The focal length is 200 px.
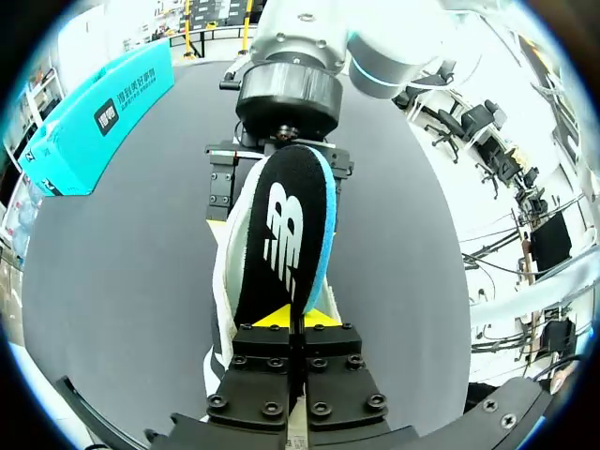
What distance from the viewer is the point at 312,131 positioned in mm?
123

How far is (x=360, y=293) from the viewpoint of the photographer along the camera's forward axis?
0.221m

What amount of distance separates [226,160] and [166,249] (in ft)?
0.436

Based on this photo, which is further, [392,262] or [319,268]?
[392,262]

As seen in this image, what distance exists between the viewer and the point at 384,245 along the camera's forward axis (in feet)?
0.839

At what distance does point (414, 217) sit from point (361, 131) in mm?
211

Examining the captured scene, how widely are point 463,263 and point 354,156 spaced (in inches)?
11.49

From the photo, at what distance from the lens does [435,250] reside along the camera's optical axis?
0.888 feet

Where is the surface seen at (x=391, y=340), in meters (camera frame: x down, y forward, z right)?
(0.138, 0.199, 0.116)

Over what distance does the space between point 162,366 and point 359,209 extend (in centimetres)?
32.7

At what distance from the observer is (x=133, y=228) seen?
199 millimetres

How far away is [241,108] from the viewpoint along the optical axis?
0.321ft

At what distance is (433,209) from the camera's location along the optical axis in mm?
311

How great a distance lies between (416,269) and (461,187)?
95.52 inches

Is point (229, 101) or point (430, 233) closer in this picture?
point (430, 233)

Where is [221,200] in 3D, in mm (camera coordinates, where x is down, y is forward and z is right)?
(-27, 169, -69)

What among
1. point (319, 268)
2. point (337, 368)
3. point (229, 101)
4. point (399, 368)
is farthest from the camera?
point (229, 101)

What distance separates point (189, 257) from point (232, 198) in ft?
0.301

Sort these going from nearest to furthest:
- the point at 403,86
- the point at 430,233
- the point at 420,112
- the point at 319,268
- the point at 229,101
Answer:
the point at 319,268 < the point at 403,86 < the point at 430,233 < the point at 229,101 < the point at 420,112

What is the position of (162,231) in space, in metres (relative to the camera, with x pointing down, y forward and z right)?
(0.001, 0.208, -0.171)

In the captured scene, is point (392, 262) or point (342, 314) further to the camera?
point (392, 262)

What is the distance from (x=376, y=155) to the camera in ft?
1.111

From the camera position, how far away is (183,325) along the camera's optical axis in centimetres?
16.9
